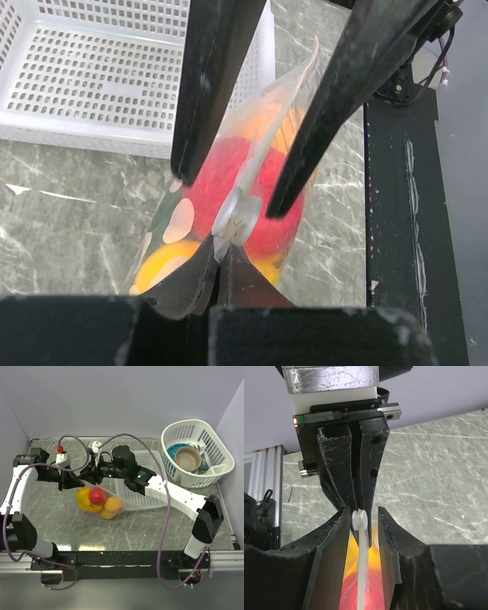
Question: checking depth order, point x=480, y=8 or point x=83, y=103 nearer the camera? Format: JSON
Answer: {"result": "point x=83, y=103"}

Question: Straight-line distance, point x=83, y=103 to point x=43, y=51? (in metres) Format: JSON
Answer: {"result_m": 0.100}

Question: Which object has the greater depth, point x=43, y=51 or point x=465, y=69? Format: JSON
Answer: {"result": "point x=465, y=69"}

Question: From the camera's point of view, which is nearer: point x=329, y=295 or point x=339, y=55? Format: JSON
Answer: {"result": "point x=339, y=55"}

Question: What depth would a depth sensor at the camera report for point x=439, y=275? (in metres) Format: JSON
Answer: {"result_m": 0.440}

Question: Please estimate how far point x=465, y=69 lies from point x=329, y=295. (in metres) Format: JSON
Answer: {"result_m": 0.499}

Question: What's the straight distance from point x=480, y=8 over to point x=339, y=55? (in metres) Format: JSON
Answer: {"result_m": 0.869}

